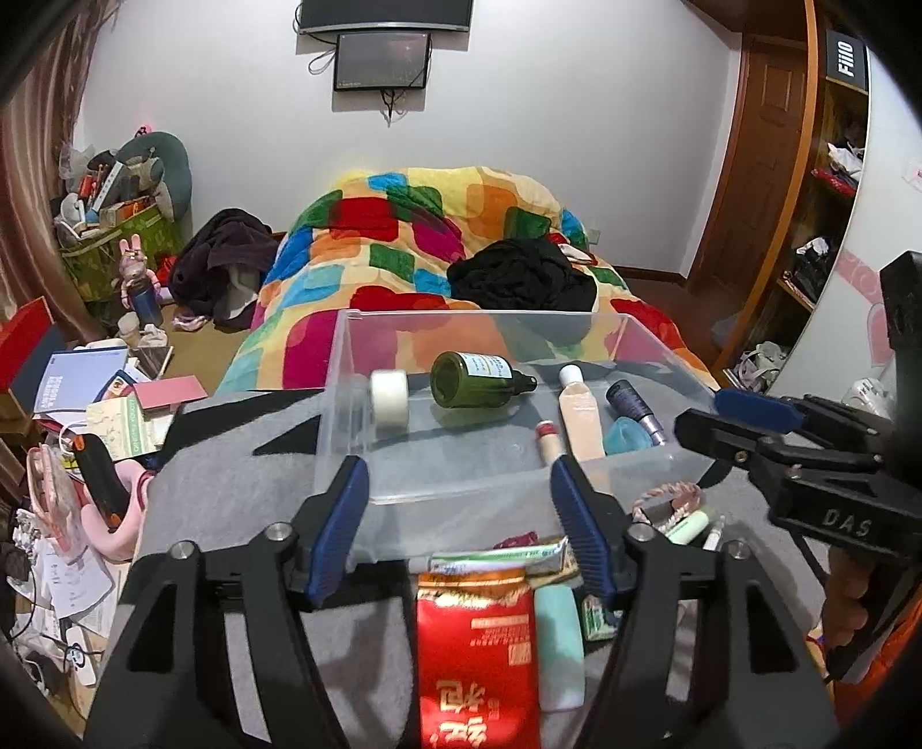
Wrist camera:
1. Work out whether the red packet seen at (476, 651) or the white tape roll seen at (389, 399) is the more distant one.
the white tape roll
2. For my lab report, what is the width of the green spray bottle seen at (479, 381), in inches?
1.6 inches
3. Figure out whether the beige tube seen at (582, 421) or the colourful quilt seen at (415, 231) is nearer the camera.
the beige tube
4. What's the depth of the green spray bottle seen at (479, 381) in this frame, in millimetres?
250 millimetres
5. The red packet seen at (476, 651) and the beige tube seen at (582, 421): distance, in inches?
7.5 inches
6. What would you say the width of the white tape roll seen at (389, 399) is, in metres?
0.026 metres
